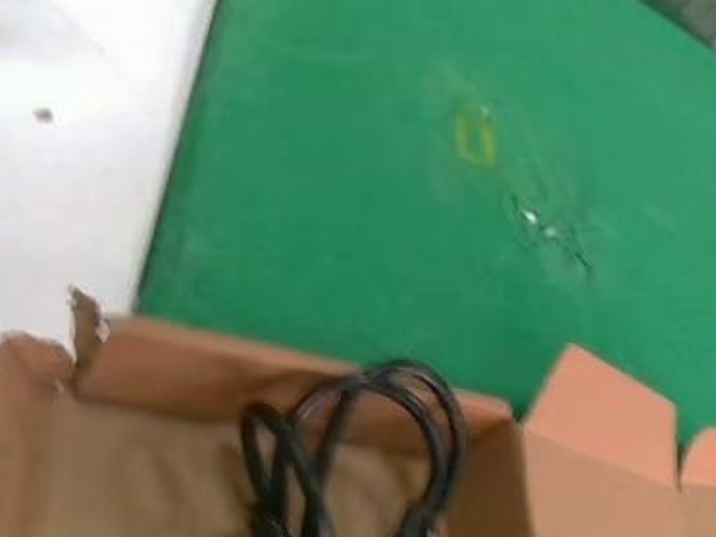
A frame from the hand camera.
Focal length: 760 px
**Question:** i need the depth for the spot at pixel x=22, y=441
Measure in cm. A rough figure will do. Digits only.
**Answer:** 26

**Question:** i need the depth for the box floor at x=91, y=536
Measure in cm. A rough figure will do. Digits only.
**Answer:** 27

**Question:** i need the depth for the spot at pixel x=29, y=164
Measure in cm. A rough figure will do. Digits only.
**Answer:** 34

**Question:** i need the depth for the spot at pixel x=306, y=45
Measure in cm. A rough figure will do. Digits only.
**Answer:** 46

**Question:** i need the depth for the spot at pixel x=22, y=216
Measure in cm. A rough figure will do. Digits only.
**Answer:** 32

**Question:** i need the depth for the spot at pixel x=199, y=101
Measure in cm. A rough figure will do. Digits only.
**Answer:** 40

